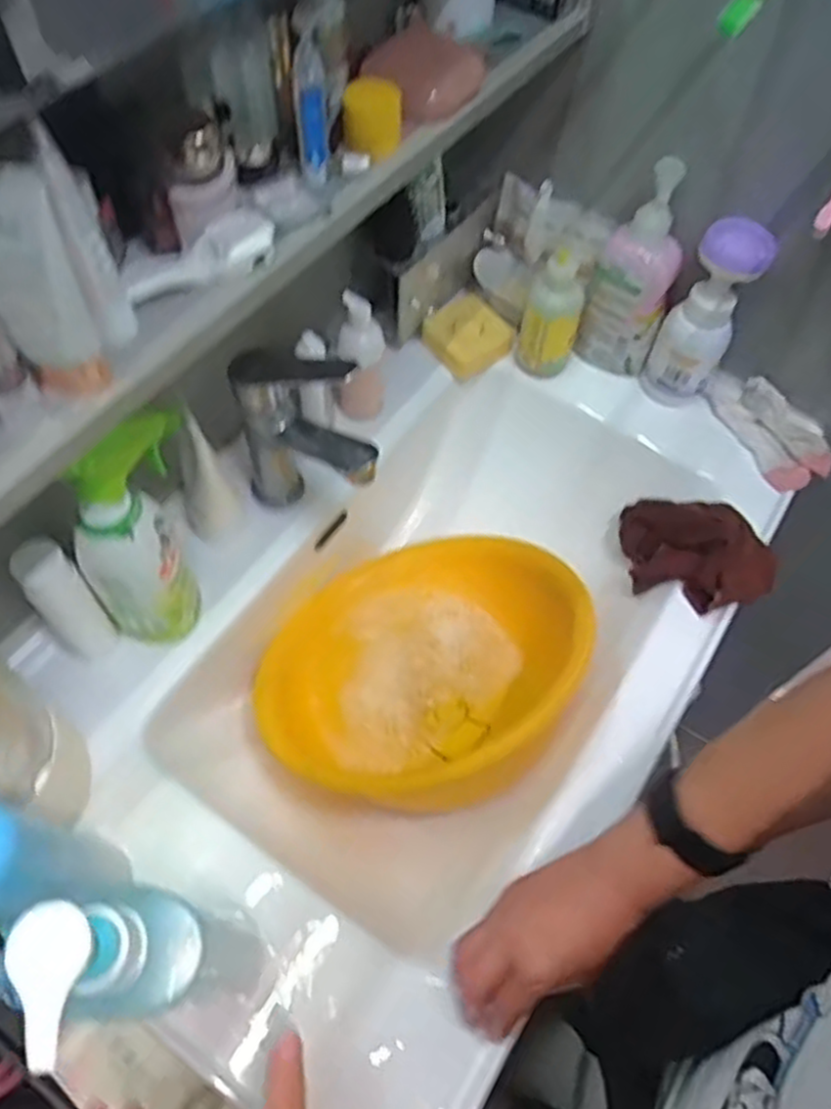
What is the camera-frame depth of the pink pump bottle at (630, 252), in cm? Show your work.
Edges: (675, 156), (599, 369)
Physical size across the line of sight ≈ 23.2 cm
Apparent size = √((675 - 599)² + (369 - 156)²) = 226 px
Focal length ≈ 750 px
Depth = focal length × physical size / apparent size = 750 × 23.2 / 226 = 77.0 cm
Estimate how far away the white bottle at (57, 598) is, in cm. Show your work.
Edges: (25, 542), (100, 657)
Physical size across the line of sight ≈ 10.8 cm
Apparent size = √((100 - 25)² + (657 - 542)²) = 137 px
Depth = focal length × physical size / apparent size = 750 × 10.8 / 137 = 59.1 cm
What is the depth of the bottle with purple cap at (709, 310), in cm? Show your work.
Edges: (751, 219), (656, 400)
Physical size across the line of sight ≈ 20.8 cm
Apparent size = √((751 - 656)² + (400 - 219)²) = 204 px
Depth = focal length × physical size / apparent size = 750 × 20.8 / 204 = 76.5 cm
